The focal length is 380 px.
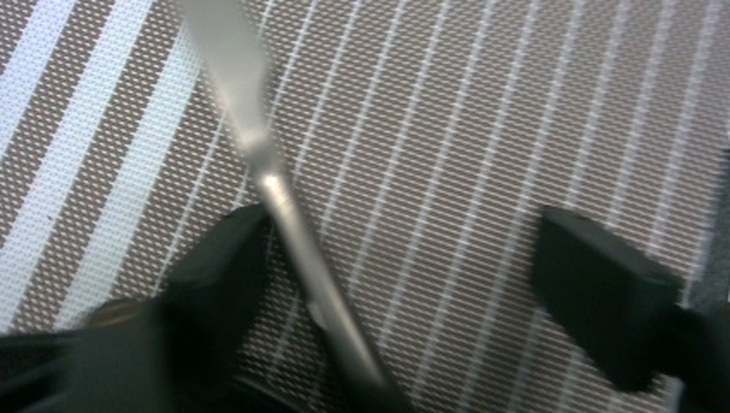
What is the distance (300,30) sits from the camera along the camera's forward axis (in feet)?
0.366

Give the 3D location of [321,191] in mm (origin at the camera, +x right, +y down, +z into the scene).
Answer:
(-12, -4, 105)

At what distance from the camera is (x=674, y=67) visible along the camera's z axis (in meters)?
0.110

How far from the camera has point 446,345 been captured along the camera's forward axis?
3.97 inches

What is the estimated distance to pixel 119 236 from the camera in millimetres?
105

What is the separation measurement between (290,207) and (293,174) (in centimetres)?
1.0

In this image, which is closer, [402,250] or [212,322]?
[212,322]

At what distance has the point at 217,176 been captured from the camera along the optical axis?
106 millimetres

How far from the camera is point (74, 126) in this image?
108 millimetres

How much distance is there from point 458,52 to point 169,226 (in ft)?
0.320

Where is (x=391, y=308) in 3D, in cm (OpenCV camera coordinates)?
(0.7, 2.8, 10.2)

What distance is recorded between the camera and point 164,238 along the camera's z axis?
0.343 ft

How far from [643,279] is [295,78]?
0.096 m

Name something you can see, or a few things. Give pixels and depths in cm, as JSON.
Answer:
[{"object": "brown striped woven placemat", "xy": [482, 129], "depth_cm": 10.8}]

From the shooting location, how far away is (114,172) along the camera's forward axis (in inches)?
4.20

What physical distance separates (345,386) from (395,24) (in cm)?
10.0

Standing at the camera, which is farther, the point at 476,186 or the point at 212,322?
the point at 476,186
